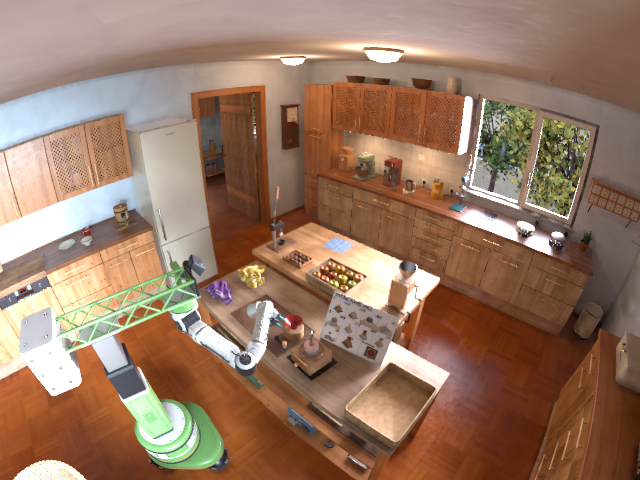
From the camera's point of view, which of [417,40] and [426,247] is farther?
[426,247]

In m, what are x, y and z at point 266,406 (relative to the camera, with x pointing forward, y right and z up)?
(2.130, -0.399, -1.241)

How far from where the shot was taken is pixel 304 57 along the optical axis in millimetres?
3135

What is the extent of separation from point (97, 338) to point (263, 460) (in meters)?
1.456

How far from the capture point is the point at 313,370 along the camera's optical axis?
160.5 cm

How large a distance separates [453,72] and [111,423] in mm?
4812

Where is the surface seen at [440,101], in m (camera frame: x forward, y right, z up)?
(3.037, 1.296, 1.489)

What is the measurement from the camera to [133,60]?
1688mm

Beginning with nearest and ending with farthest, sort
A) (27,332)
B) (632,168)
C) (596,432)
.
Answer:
(27,332)
(596,432)
(632,168)

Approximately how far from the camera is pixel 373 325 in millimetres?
1711

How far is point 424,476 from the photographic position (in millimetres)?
1686

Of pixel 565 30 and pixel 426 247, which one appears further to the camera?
pixel 426 247

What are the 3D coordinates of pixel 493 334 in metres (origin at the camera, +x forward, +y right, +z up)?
(2.856, 1.792, -0.976)

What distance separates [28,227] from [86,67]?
6.616 ft

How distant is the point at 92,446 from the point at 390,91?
179.88 inches

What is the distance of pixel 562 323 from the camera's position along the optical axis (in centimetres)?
259.5

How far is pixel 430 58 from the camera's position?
233.1cm

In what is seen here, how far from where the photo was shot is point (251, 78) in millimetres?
3769

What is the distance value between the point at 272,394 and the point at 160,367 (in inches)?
43.29

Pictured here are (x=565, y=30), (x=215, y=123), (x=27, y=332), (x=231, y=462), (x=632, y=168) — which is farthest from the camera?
(x=215, y=123)

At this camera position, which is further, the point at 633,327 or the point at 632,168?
the point at 632,168

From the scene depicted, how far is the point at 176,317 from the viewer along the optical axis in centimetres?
133.9

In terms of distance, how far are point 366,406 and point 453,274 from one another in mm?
2399
